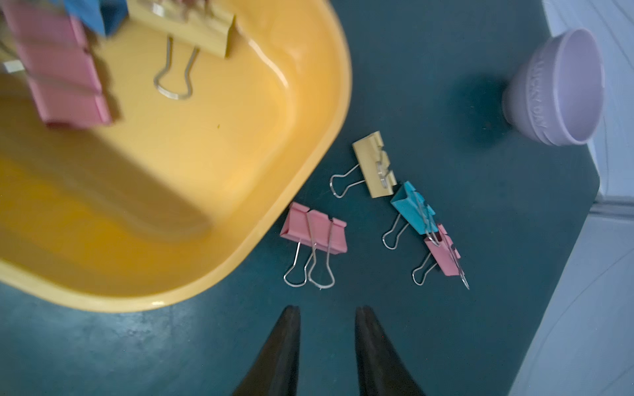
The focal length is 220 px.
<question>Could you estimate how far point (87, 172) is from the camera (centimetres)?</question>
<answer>12.9 centimetres</answer>
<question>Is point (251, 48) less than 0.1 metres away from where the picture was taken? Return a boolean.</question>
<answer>false</answer>
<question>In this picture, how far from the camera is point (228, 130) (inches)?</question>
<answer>6.3 inches</answer>
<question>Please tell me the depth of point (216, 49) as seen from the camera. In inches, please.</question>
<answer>5.8 inches</answer>
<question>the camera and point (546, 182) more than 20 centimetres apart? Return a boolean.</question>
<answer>true</answer>
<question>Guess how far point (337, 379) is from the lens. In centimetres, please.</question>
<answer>21.1 centimetres</answer>
